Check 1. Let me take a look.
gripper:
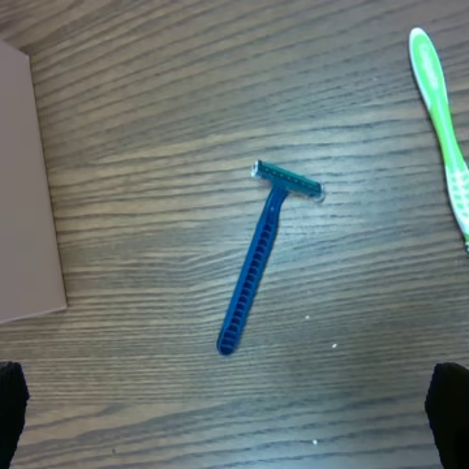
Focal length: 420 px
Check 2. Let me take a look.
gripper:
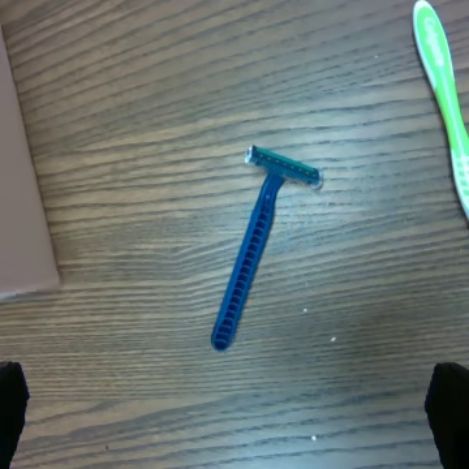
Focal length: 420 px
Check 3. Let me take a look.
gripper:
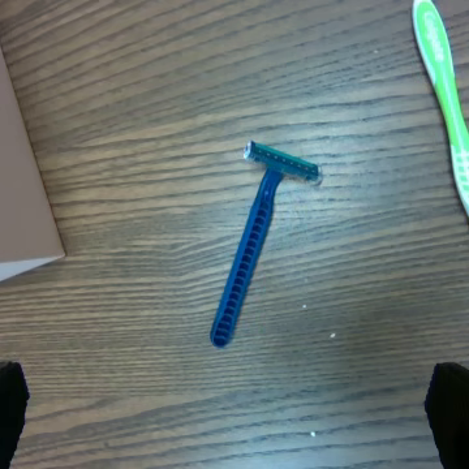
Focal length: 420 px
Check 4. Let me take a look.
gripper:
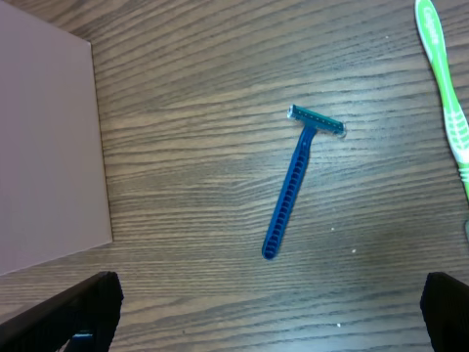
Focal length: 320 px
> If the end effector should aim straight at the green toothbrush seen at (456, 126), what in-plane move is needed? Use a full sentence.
The sideways and vertical offset from the gripper's axis to the green toothbrush seen at (456, 126) is 12.1 centimetres right and 1.5 centimetres up.
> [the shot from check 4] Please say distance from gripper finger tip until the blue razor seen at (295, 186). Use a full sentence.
The blue razor seen at (295, 186) sits 14.8 centimetres from the gripper's fingertips.
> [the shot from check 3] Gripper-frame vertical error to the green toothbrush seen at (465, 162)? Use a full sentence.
To line the gripper up with the green toothbrush seen at (465, 162) in its own frame, it must move 1.8 centimetres up.
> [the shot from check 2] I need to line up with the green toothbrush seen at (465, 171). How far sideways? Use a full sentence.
Measured left/right from the fingertips, the green toothbrush seen at (465, 171) sits 11.9 centimetres right.
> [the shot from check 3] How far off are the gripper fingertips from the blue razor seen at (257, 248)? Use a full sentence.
The Euclidean distance from the gripper fingertips to the blue razor seen at (257, 248) is 15.0 centimetres.
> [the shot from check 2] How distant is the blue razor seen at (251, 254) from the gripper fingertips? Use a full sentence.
The distance from the fingertips to the blue razor seen at (251, 254) is 14.9 centimetres.
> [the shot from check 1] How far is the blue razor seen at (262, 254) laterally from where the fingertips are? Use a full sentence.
For the fingers to line up with the blue razor seen at (262, 254), the hand should shift 2.4 centimetres right.
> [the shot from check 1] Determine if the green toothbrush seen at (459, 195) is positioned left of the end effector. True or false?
false
